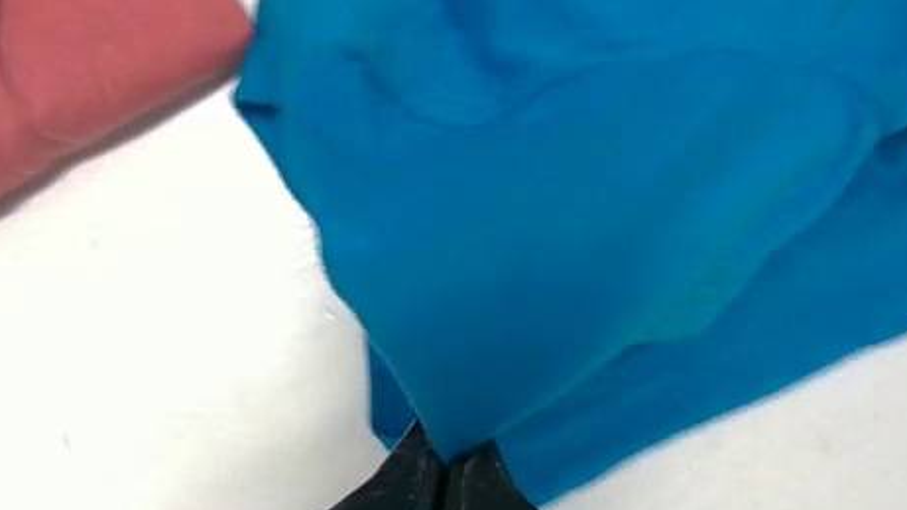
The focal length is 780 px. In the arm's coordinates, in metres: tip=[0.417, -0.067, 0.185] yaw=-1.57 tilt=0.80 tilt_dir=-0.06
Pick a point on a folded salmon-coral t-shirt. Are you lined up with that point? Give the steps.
Folded salmon-coral t-shirt: at (4, 32)
Going straight down, the gripper lands at: (446, 356)
Error right in the image ≈ -0.153 m
Error up in the image ≈ 0.116 m
Image right, in the arm's axes = (cos(yaw), sin(yaw)) = (cos(-1.57), sin(-1.57)) = (0.001, -1.000)
Image up, in the arm's axes = (-sin(yaw), cos(yaw)) = (1.000, 0.001)
Move = error right × image right + error up × image up = -0.153 × (0.001, -1.000) + 0.116 × (1.000, 0.001) = (0.116, 0.153) m
New position = tip + move = (0.417, -0.067) + (0.116, 0.153) = (0.533, 0.086) m
Distance to move = √(0.116² + 0.153²) = 0.192 m
Lined up (within 0.02 m)? 0.192 ≥ 0.02, so no
